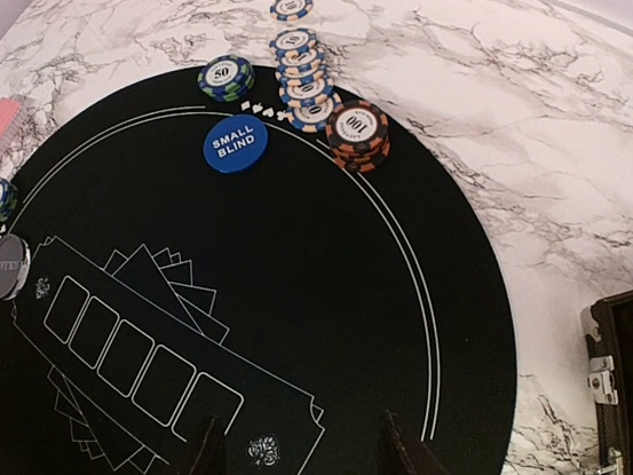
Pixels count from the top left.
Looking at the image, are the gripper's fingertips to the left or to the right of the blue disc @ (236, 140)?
Right.
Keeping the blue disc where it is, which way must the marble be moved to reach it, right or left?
Left.
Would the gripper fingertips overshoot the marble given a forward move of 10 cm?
Nope.
